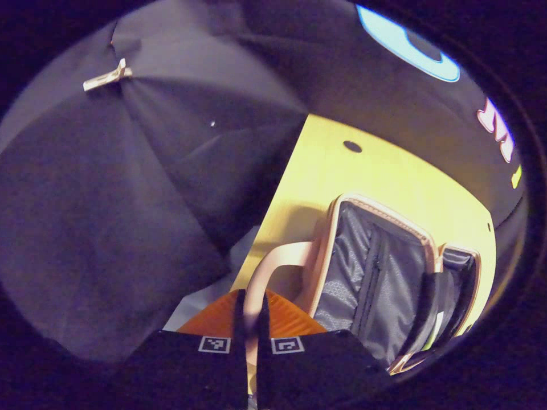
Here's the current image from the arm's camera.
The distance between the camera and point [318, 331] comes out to 0.072 meters.
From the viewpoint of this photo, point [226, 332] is 0.068 meters away.
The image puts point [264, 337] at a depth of 0.068 meters.
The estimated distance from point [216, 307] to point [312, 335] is 0.064 meters.
